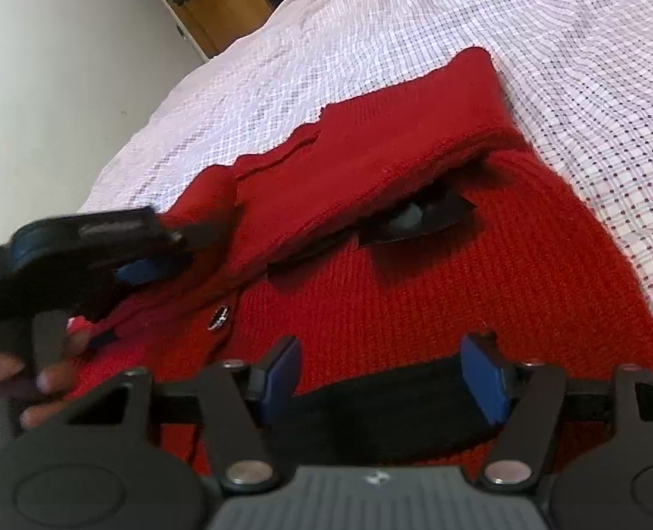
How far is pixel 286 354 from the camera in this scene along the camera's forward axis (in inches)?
4.77

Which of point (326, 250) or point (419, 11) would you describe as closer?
point (326, 250)

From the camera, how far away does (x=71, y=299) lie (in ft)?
0.721

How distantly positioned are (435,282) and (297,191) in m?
0.166

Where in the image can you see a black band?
(373, 416)

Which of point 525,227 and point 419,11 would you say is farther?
point 419,11

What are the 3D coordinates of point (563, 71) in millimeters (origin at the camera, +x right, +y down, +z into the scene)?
(158, -132, 247)

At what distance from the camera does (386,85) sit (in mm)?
392

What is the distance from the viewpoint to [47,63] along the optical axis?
6.651 feet

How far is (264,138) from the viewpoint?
0.497m

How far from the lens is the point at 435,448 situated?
126 millimetres

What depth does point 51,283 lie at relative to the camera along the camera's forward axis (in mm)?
198

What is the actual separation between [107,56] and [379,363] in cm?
308.3

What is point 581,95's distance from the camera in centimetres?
22.0

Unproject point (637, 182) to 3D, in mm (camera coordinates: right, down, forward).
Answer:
(136, -36, 157)

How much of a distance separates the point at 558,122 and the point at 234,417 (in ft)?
0.763

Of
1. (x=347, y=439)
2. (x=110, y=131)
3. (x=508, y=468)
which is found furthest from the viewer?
(x=110, y=131)

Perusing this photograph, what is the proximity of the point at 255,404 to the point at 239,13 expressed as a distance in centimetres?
345.4
